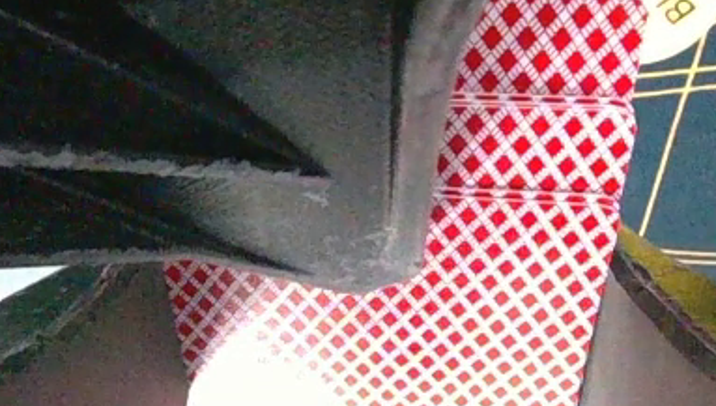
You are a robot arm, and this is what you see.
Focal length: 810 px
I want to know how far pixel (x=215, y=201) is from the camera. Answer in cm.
Maybe 8.5 centimetres.

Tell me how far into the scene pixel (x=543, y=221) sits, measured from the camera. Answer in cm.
Around 10.7 centimetres.

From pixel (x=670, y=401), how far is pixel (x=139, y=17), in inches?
Approximately 2.5 inches.

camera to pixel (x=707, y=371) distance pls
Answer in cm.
Estimated at 7.3 centimetres.

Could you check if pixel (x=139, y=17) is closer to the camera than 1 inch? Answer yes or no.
No

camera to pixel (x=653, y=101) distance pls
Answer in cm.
25.7 centimetres or so.

